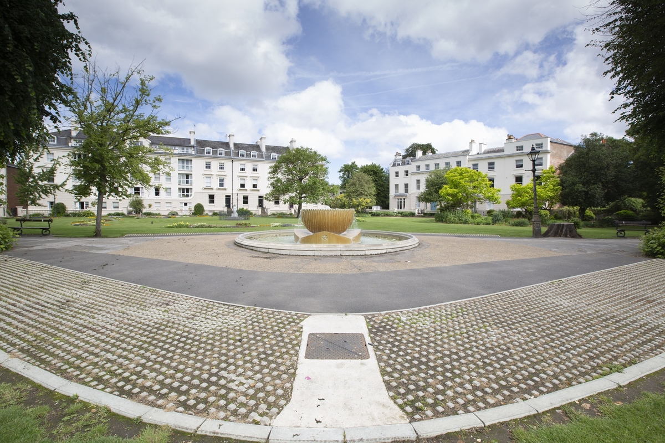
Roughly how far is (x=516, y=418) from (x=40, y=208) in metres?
62.0

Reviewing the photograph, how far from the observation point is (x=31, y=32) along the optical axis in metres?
7.31

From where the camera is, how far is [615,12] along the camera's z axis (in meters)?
11.1

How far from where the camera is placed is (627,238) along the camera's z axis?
1792 centimetres

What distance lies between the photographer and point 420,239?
17.6 metres

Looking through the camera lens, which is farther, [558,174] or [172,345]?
[558,174]

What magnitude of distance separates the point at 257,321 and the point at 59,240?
683 inches

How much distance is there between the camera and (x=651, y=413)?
291 centimetres

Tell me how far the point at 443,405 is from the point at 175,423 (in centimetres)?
255

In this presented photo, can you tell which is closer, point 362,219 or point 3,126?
point 3,126

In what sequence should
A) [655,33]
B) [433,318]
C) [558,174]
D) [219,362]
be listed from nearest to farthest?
[219,362]
[433,318]
[655,33]
[558,174]

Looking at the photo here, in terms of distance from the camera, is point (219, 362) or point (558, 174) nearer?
point (219, 362)

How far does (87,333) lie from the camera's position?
476 centimetres

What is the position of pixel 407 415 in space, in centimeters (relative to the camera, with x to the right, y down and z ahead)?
(71, 185, 293)

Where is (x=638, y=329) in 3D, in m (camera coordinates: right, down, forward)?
(5.01, 1.76, 5.04)

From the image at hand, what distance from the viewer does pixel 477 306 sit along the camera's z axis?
20.0 ft

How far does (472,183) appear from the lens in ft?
119

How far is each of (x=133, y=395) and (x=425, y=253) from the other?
10811 mm

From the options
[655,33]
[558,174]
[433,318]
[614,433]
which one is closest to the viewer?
[614,433]

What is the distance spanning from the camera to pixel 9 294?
6.60 metres

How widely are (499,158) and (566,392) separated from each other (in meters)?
54.4

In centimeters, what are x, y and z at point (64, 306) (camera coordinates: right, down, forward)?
(-517, 164, 595)

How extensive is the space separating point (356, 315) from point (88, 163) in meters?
19.8
